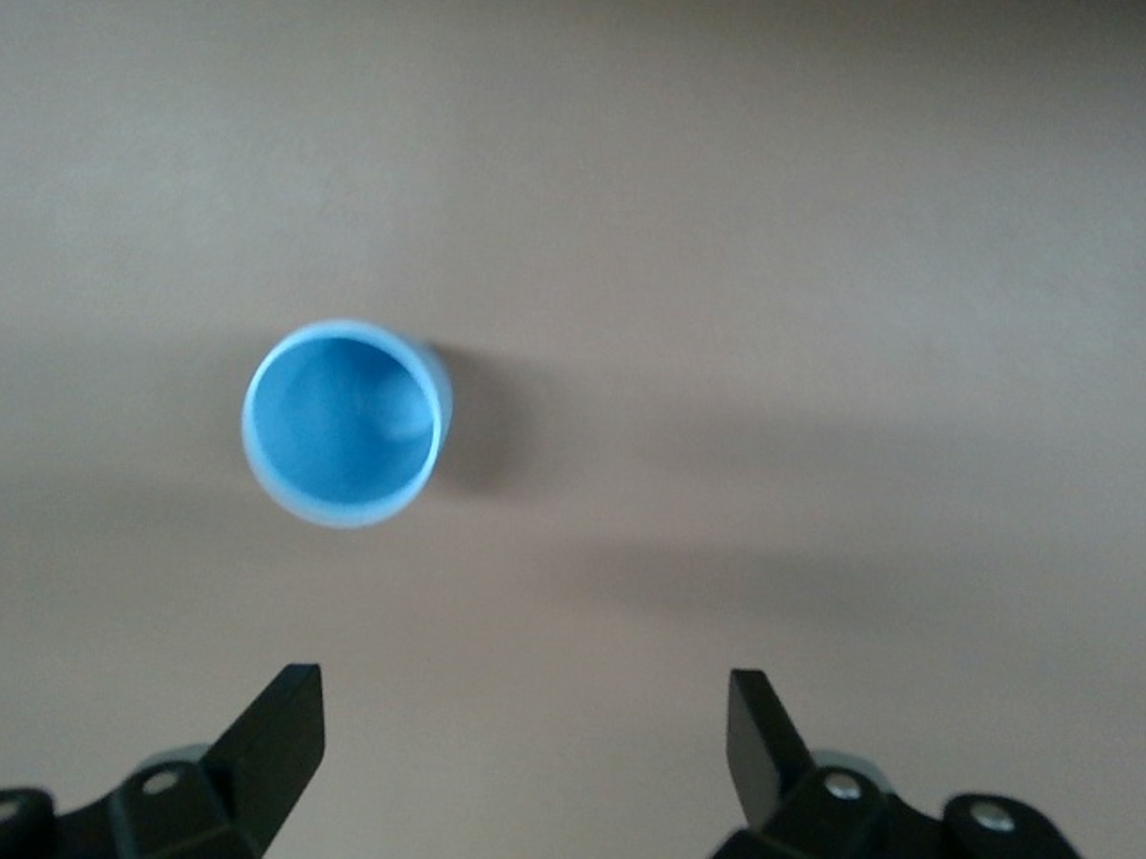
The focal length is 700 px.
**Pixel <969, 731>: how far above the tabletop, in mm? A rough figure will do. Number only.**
0

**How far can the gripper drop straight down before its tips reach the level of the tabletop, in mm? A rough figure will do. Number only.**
228

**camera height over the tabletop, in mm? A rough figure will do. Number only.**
379

